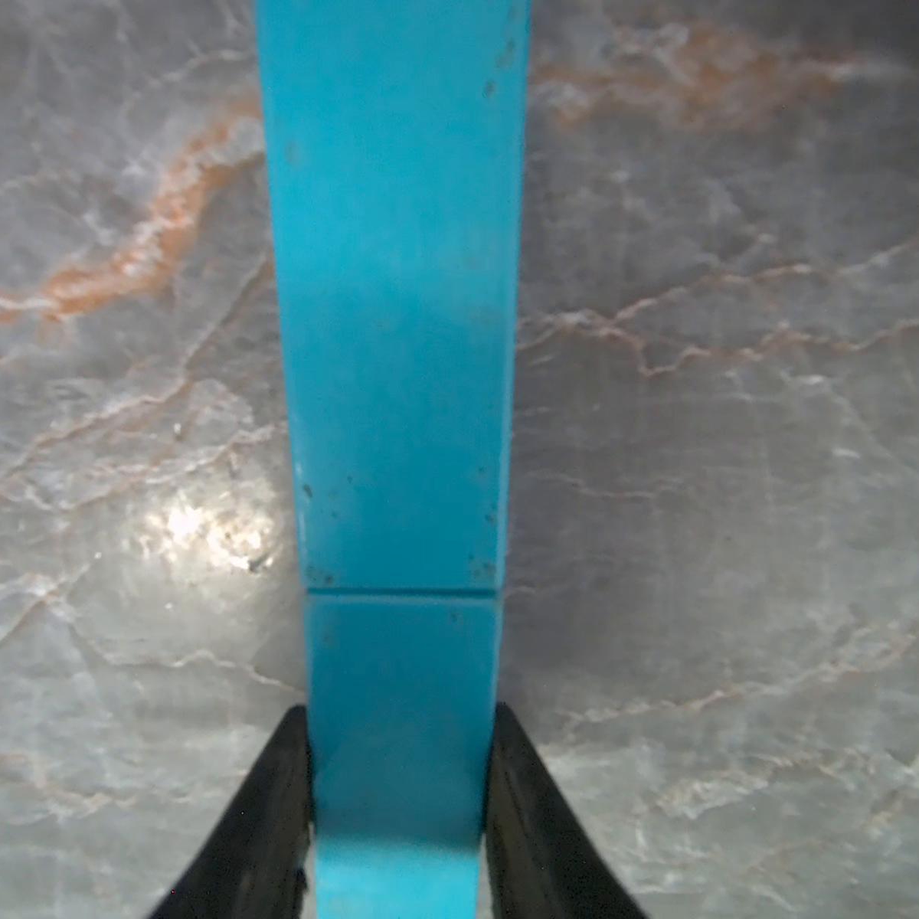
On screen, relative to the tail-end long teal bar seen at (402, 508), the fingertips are lower.
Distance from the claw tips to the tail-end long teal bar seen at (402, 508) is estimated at 5 cm.
